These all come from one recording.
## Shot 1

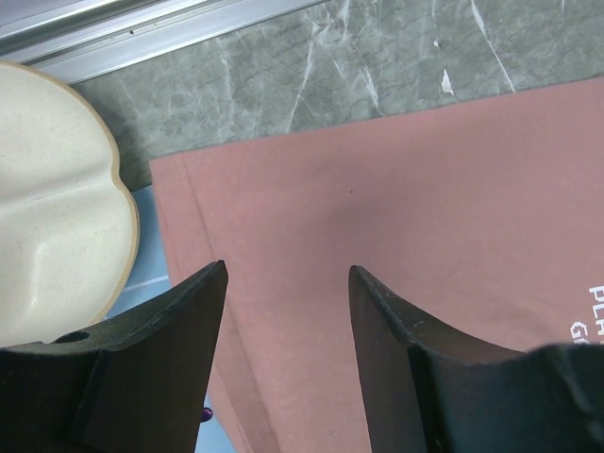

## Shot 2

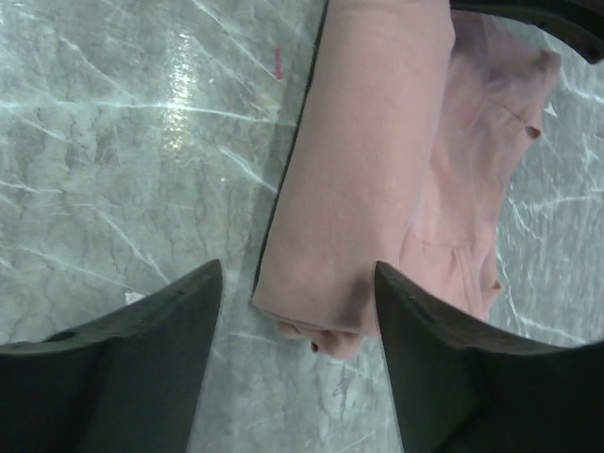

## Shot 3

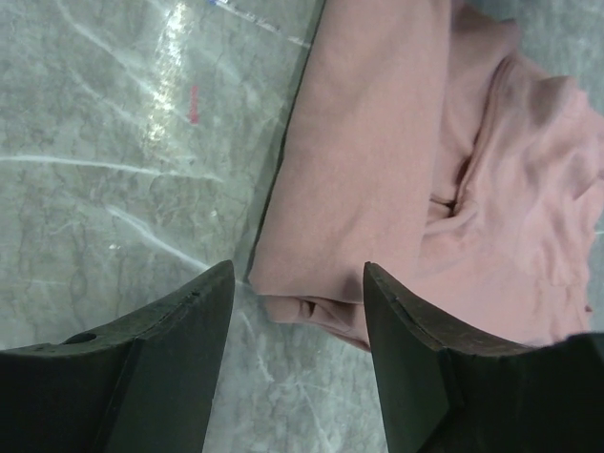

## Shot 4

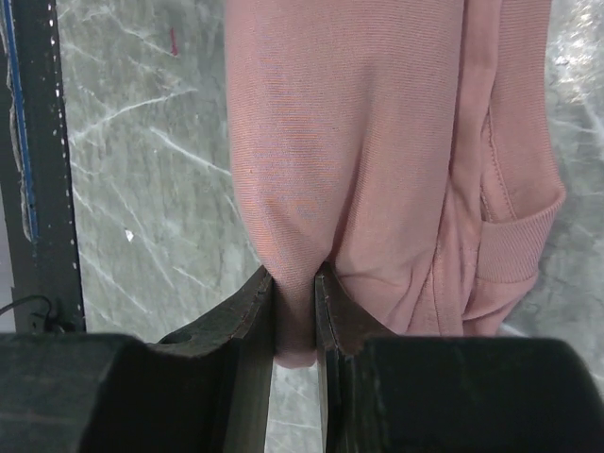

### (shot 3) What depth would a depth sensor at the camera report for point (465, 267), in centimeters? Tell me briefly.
The depth is 26.9 cm.

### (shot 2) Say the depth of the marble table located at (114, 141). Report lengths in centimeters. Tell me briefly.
Maybe 15.8 cm.

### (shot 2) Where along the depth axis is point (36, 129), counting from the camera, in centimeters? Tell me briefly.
Looks like 14.3 cm.

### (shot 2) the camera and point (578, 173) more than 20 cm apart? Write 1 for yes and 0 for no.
1

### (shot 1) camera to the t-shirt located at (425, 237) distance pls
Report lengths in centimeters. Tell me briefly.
29.3 cm.

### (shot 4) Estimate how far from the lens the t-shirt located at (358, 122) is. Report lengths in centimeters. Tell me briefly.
11.6 cm.

